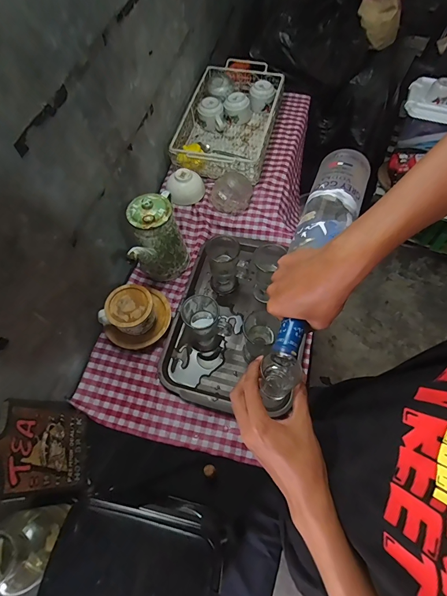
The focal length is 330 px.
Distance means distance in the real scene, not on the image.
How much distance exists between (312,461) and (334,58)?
4.292 feet

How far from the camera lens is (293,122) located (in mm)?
1054

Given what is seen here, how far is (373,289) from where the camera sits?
65.64 inches

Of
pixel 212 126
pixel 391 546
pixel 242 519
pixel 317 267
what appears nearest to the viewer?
pixel 391 546

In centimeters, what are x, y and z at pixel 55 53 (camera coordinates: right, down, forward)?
(-25.1, -36.4, 49.0)

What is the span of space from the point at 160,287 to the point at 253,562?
1.964ft

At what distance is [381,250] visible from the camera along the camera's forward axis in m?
0.316

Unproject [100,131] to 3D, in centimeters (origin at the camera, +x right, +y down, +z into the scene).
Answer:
(-24.2, -32.6, 64.6)

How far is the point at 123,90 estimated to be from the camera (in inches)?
26.94

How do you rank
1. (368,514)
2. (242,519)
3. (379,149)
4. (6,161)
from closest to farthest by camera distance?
(368,514) < (6,161) < (242,519) < (379,149)

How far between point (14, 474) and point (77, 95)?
2.038 feet

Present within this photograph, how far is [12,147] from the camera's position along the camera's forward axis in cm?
45.4

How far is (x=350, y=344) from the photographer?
1526 mm

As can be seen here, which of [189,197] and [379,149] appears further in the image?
[379,149]

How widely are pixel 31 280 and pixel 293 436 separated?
465 mm

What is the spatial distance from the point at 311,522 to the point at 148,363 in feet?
1.658

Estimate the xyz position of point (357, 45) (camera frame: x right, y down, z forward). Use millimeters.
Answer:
(467, -883, 1149)

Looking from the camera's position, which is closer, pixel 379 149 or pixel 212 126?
pixel 212 126

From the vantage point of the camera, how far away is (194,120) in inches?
41.36

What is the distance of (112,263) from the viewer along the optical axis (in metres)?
0.804

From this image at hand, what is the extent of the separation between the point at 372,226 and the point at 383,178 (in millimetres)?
1304

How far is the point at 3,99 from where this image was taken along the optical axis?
1.383ft

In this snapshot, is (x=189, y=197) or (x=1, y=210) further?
(x=189, y=197)
